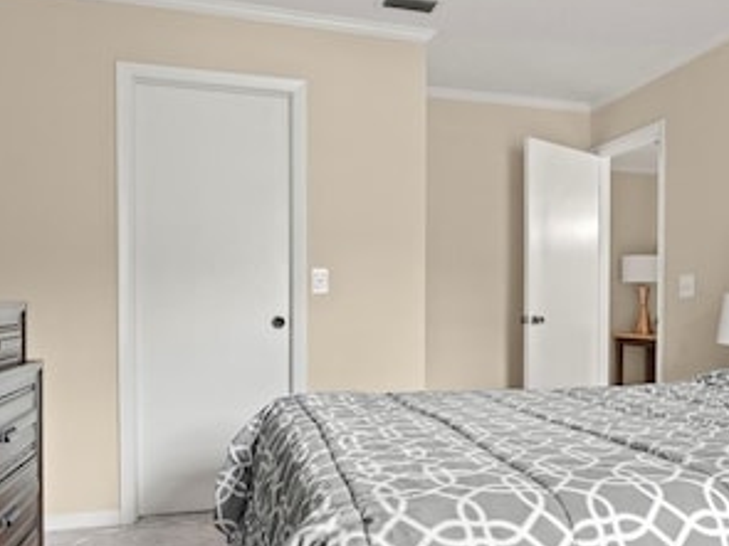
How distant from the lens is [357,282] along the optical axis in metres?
3.82

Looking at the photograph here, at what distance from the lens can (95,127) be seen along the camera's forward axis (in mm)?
3600

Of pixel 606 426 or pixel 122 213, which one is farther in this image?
pixel 122 213

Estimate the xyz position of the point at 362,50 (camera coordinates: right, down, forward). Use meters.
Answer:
(0.01, -1.18, 3.87)

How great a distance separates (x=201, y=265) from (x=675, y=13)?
107 inches

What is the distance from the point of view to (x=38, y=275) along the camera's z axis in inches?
139

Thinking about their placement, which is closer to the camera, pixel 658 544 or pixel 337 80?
pixel 658 544

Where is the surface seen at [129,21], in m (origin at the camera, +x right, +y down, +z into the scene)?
(-1.08, -1.19, 3.64)

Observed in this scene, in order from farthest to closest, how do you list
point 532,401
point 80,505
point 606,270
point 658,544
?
point 606,270 > point 80,505 > point 532,401 > point 658,544

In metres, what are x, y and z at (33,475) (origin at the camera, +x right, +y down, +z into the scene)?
(-1.00, 0.63, 2.35)

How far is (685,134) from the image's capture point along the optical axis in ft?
13.0

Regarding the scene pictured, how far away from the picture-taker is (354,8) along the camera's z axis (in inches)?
144

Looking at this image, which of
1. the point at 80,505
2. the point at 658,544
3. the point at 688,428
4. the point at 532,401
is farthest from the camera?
the point at 80,505

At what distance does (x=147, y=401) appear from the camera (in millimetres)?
3669

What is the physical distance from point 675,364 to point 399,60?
2.35 m

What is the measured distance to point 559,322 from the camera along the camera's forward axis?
480 cm

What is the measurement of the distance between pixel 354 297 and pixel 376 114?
0.99 meters

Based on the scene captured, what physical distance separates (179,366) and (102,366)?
1.11 feet

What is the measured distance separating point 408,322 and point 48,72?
2.08 meters

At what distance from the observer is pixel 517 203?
16.9 feet

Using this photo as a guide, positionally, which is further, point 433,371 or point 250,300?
point 433,371

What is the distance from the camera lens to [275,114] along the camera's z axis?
150 inches

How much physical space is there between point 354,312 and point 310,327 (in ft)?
0.81
